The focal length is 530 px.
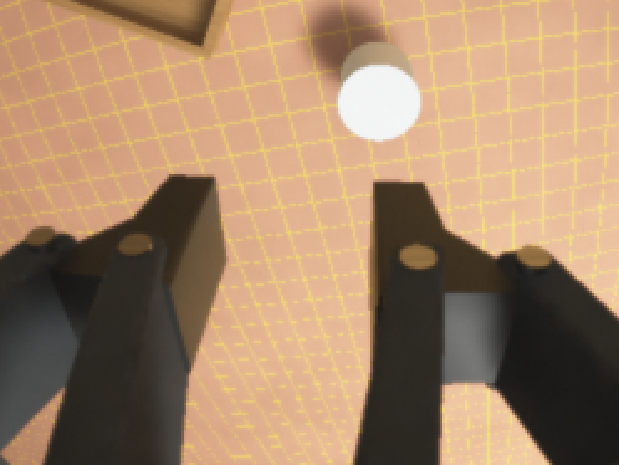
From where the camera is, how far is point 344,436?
0.408 meters

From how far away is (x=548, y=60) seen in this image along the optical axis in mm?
211

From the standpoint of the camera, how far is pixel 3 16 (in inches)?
8.59

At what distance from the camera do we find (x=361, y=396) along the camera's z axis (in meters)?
0.371

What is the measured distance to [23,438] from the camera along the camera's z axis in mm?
495

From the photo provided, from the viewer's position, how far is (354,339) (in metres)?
0.331

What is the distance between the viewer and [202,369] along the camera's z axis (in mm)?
365

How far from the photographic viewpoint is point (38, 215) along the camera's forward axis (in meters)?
0.293
